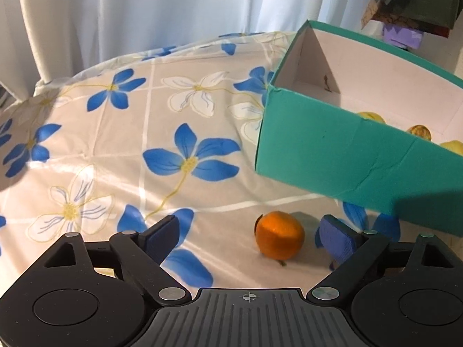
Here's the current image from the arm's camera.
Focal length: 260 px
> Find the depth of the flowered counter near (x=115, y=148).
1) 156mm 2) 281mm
2
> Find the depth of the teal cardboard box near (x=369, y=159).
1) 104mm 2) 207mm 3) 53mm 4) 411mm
2
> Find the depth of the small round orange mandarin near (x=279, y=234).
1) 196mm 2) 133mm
1
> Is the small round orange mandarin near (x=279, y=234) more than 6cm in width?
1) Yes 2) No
2
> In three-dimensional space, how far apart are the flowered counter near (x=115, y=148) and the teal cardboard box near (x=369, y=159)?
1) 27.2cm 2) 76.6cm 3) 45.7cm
1
